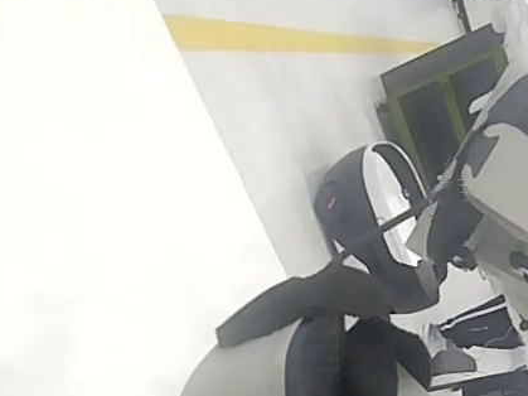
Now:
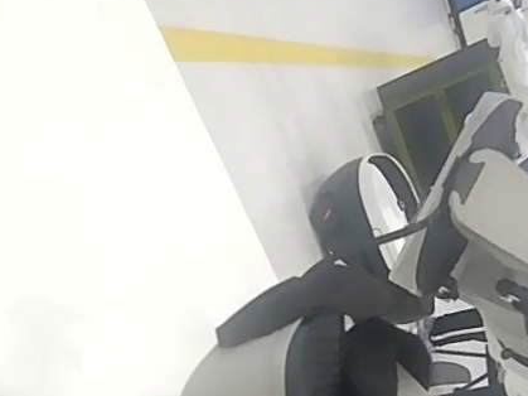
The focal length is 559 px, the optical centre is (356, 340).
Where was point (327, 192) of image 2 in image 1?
[330, 181]
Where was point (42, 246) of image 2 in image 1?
[51, 238]
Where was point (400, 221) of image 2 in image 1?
[404, 207]
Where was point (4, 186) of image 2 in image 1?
[13, 178]
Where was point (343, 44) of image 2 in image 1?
[346, 31]
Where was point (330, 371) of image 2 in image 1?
moved
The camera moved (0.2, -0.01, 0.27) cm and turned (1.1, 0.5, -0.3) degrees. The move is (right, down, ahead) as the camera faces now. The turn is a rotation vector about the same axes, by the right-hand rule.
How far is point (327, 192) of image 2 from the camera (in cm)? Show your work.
Same point in image 1: (330, 181)
Lens distortion: small
With the camera's turn undone = (330, 181) rotated by (-1.1, -0.5, 0.3) degrees = (326, 192)
Parallax in x = 326 - 327 = -1 px, too small to triangulate
Depth by eye ≈ 221.6 cm
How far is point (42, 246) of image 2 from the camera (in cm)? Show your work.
Same point in image 1: (51, 238)
Lens distortion: small
With the camera's turn undone = (51, 238) rotated by (-1.1, -0.5, 0.3) degrees = (46, 247)
Parallax in x = 46 - 42 = 4 px, too small to triangulate
Depth by eye ≈ 38.1 cm
